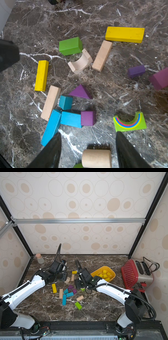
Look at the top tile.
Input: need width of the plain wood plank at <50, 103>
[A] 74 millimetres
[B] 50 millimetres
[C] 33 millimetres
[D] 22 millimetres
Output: C
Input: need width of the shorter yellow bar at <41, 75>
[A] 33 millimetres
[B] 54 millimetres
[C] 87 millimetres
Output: A
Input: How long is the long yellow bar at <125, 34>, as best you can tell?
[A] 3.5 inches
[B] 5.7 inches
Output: A
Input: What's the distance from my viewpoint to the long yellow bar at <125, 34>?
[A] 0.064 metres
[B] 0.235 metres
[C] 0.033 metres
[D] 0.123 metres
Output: B
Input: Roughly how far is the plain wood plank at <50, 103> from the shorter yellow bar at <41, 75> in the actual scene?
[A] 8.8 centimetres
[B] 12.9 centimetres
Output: A
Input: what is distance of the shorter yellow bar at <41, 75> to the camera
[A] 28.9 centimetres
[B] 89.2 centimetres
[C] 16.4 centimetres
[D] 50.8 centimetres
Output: A
